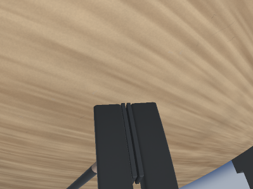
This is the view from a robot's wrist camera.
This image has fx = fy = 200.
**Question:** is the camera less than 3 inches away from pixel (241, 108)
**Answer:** no

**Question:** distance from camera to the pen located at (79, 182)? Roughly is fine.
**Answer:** about 7 inches

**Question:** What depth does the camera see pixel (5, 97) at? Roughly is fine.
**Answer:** about 4 inches

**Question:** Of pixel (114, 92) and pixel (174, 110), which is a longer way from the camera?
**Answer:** pixel (174, 110)

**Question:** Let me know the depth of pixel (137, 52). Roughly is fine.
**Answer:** about 4 inches

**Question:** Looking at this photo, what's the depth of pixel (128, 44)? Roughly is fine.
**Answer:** about 3 inches

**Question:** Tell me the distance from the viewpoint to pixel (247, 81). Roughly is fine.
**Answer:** about 5 inches

